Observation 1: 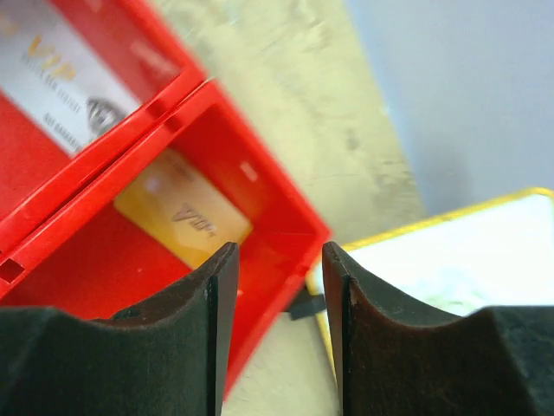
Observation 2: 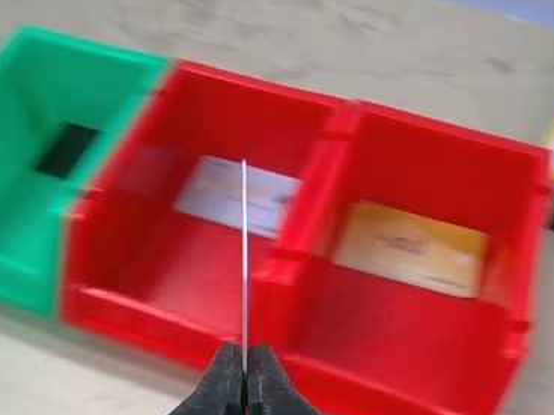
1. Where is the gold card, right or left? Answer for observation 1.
Left.
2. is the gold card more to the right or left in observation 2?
Right.
